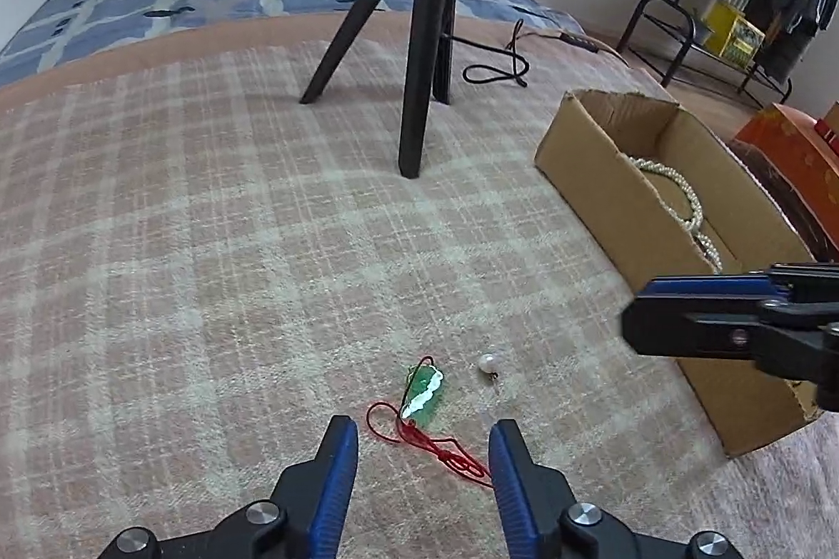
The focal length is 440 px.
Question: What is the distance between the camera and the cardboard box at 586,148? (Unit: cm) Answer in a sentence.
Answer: Along the camera's viewing axis, the cardboard box at 586,148 is 25 cm out.

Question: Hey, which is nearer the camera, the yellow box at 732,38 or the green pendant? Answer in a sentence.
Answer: For the yellow box at 732,38 versus the green pendant, closer to the camera is the green pendant.

